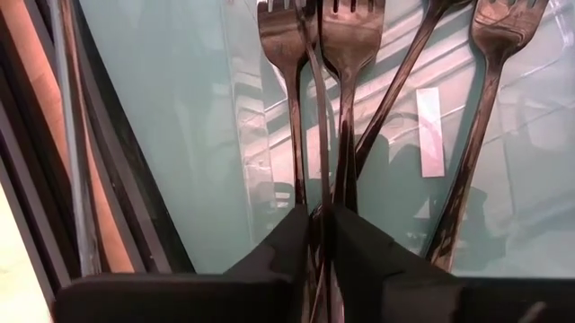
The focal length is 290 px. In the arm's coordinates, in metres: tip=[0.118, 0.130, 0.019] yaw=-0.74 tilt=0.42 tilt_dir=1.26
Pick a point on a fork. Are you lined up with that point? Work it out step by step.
Fork: pixel (506, 19)
Going straight down, the gripper lands at: (323, 206)
Gap right in the picture ≈ 0.077 m
Gap up in the picture ≈ 0.079 m
Picture right, in the arm's axes = (cos(yaw), sin(yaw)) = (cos(-0.74), sin(-0.74)) = (0.738, -0.674)
Picture up, in the arm's axes = (-sin(yaw), cos(yaw)) = (0.674, 0.738)
Move = gap right · picture right + gap up · picture up = 0.077 · (0.738, -0.674) + 0.079 · (0.674, 0.738) = (0.110, 0.006) m
Target = tip + move = (0.118, 0.130) + (0.110, 0.006) = (0.228, 0.136) m
Distance to move = √(0.110² + 0.006²) = 0.110 m
Lined up (within 0.02 m)? 0.110 ≥ 0.02, so no
